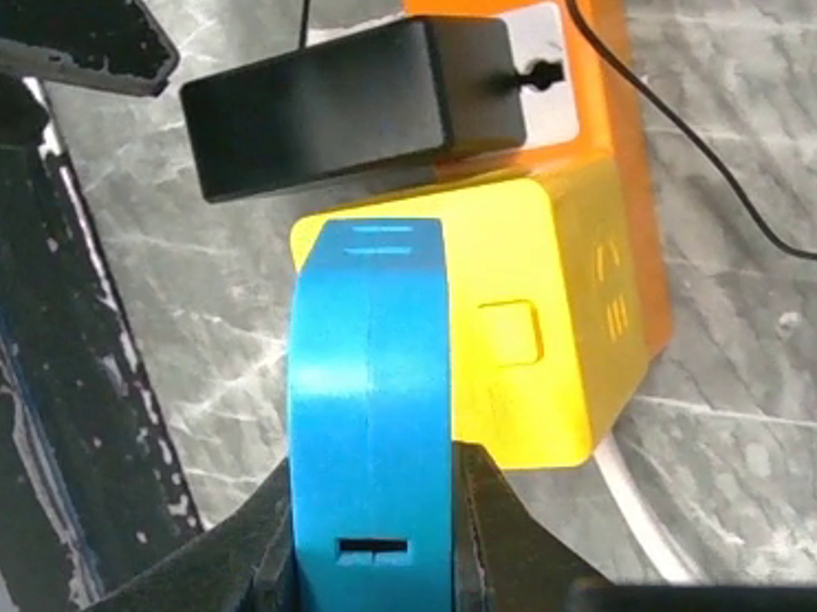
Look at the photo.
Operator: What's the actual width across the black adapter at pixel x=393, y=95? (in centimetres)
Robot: 2.9
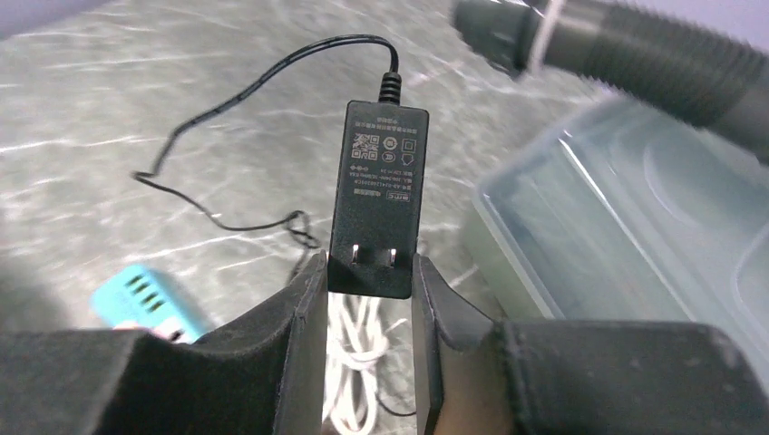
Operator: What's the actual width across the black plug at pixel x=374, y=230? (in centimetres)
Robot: 3.2
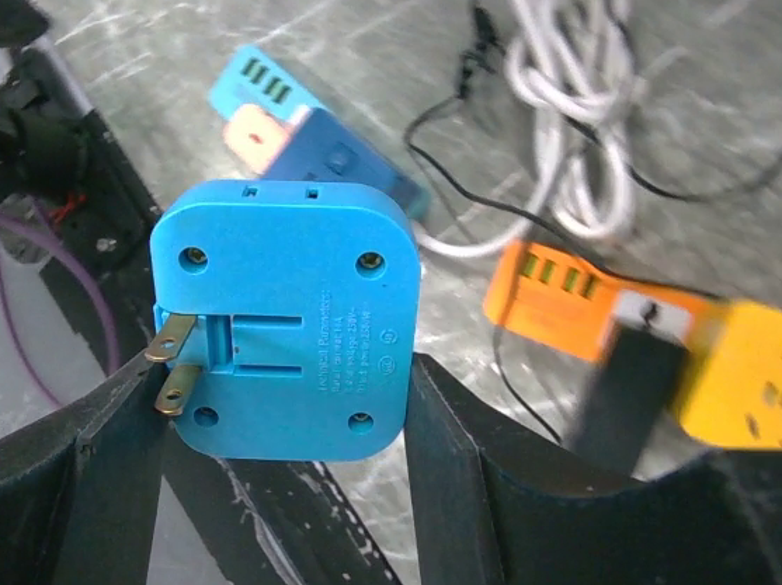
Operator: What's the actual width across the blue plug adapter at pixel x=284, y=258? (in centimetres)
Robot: 5.5
